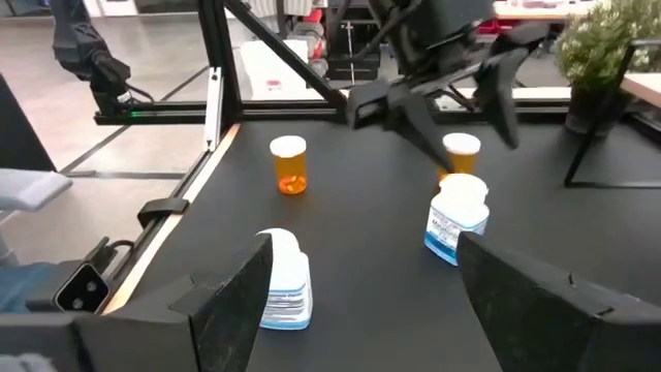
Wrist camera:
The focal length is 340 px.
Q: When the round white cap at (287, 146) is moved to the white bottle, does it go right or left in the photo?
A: right
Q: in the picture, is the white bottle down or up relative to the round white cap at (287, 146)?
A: down
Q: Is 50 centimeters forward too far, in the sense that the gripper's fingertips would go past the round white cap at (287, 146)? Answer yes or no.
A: yes
